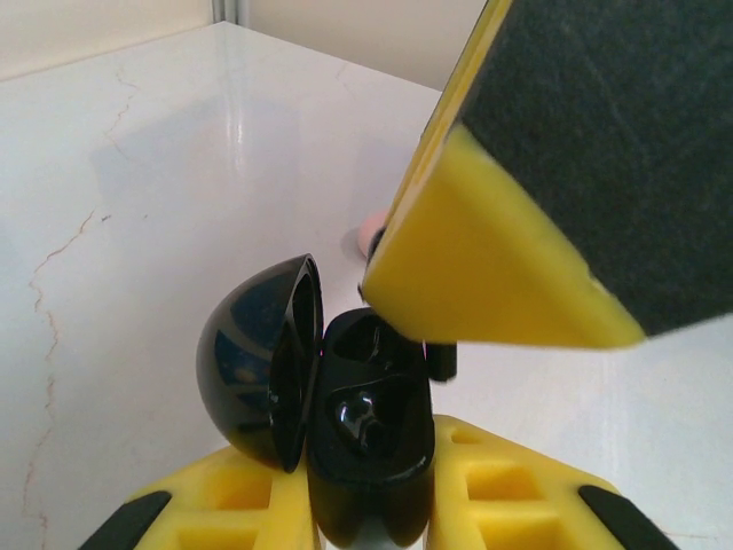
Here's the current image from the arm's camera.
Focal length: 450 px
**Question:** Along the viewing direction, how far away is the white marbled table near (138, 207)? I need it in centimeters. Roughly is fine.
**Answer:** 32 centimeters or so.

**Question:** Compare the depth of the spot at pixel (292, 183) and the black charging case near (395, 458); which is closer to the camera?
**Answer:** The black charging case near (395, 458) is the nearer one.

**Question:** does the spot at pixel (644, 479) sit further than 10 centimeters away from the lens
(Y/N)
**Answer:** Y

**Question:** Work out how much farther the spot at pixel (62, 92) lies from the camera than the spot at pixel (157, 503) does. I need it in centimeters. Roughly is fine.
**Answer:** Approximately 36 centimeters.

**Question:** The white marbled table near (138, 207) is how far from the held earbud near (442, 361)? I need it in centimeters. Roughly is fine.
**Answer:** Around 30 centimeters.

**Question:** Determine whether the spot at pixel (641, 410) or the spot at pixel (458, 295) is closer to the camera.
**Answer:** The spot at pixel (458, 295) is closer.

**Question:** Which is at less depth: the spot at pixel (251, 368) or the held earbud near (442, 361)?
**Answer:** The spot at pixel (251, 368) is closer.

